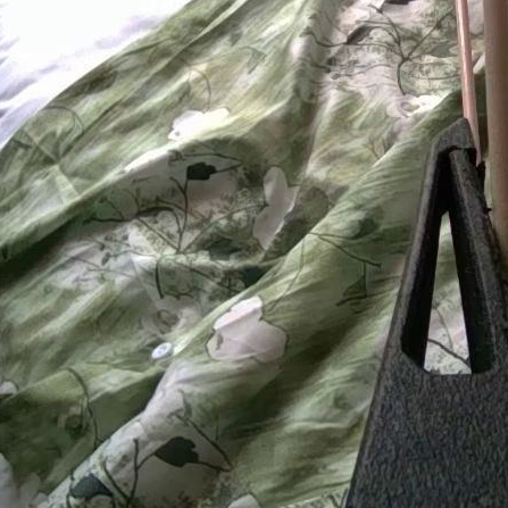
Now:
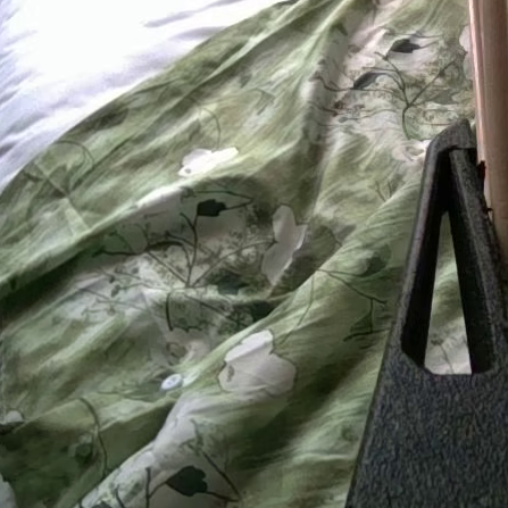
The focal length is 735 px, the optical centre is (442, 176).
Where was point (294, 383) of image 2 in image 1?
[285, 350]
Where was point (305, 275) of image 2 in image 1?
[296, 238]
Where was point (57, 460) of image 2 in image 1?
[48, 432]
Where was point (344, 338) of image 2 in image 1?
[337, 302]
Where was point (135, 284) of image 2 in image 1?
[125, 251]
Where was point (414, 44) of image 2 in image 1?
out of view
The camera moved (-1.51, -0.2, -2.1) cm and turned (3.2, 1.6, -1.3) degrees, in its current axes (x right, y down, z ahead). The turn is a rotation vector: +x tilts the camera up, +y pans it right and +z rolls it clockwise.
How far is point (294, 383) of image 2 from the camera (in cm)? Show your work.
Same point in image 1: (285, 350)
Lens distortion: small
Without the rotation = (285, 350) rotated by (-3.2, -1.6, 1.3) degrees = (256, 391)
Shift in x = 256 − 294 = -38 px
Pixels from centre = 256 − 442 = -186 px
Depth = (focal length × move right − pixels from centre × move ahead) / shift = (735 × (-1.51) − (-186) × (-2.1)) / (-38) = (-1109.85 − 390.6) / (-38) = -1500.45 / (-38) = 39.5 cm
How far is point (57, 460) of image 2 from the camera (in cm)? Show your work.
Same point in image 1: (48, 432)
Lens distortion: small
Without the rotation = (48, 432) rotated by (-3.2, -1.6, 1.3) degrees = (6, 474)
Shift in x = 6 − 57 = -51 px
Pixels from centre = 6 − 442 = -436 px
Depth = (focal length × move right − pixels from centre × move ahead) / shift = (735 × (-1.51) − (-436) × (-2.1)) / (-51) = (-1109.85 − 915.6) / (-51) = -2025.45 / (-51) = 39.7 cm
